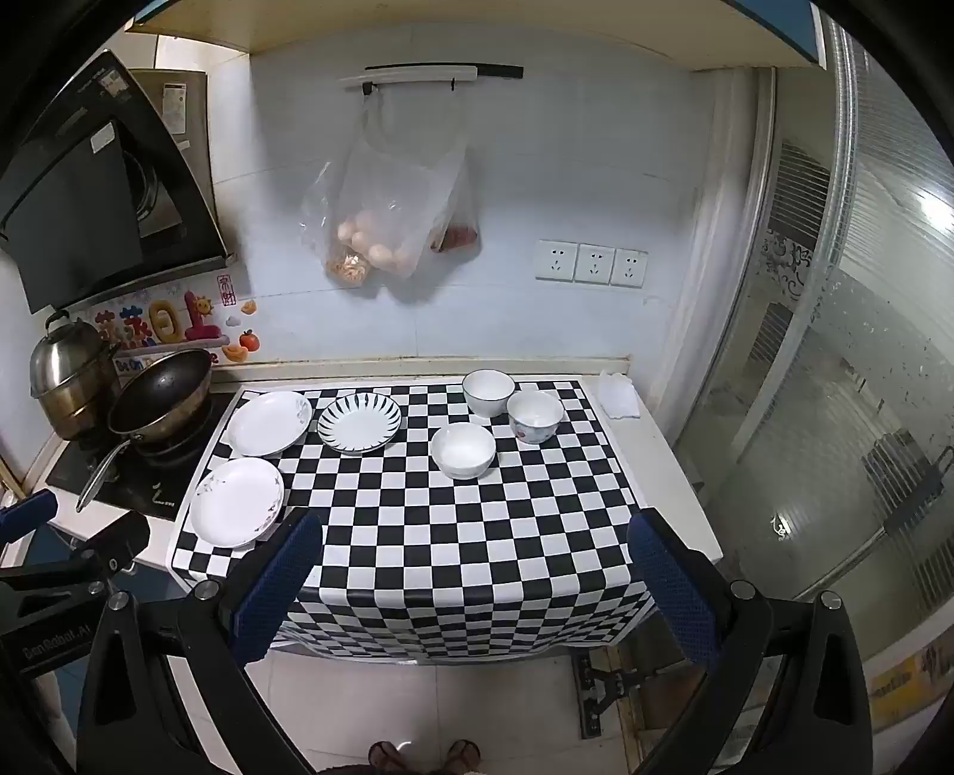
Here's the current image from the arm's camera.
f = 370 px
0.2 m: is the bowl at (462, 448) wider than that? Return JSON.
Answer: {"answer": false}
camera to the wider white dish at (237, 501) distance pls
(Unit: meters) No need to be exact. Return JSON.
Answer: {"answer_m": 0.56}
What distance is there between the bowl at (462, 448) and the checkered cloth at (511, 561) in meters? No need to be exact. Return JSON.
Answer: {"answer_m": 0.23}
